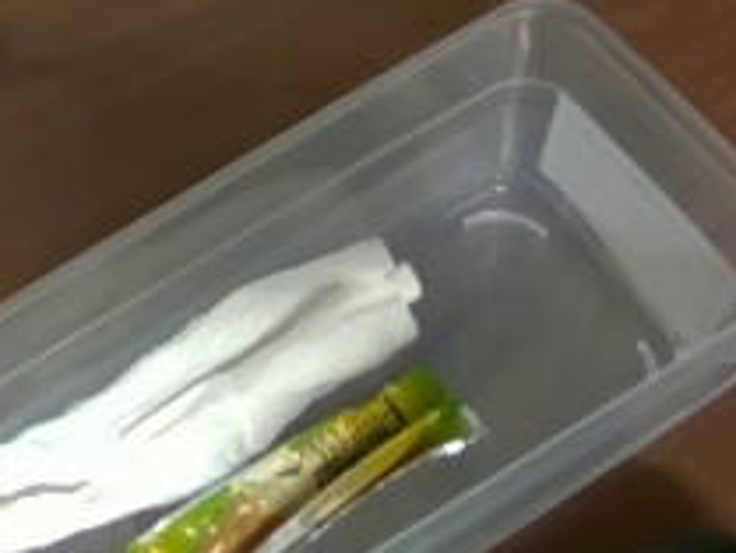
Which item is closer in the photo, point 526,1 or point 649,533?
point 526,1

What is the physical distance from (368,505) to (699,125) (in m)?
0.163

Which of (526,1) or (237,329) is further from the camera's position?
(237,329)

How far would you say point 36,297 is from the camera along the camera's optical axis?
370 mm

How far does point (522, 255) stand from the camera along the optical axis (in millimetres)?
460

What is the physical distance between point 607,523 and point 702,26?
0.212 m

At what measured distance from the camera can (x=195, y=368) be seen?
0.423 meters

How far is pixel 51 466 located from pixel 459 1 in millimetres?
267

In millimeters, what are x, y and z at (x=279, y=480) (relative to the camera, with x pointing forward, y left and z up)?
(405, 32, -72)

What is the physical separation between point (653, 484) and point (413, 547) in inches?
4.00

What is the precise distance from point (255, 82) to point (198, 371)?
147mm

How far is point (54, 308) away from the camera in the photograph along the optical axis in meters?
0.383

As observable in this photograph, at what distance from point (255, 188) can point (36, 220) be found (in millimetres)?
131

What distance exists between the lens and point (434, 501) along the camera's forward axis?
41.8 cm

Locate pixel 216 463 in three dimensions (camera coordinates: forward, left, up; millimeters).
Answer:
(410, 55, -68)

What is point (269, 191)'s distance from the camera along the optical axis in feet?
1.325

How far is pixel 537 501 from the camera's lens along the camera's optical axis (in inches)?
16.48

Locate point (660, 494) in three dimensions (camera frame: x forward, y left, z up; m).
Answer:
(0.427, -0.100, -0.078)

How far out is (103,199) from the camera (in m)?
0.485

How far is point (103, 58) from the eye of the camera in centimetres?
51.5
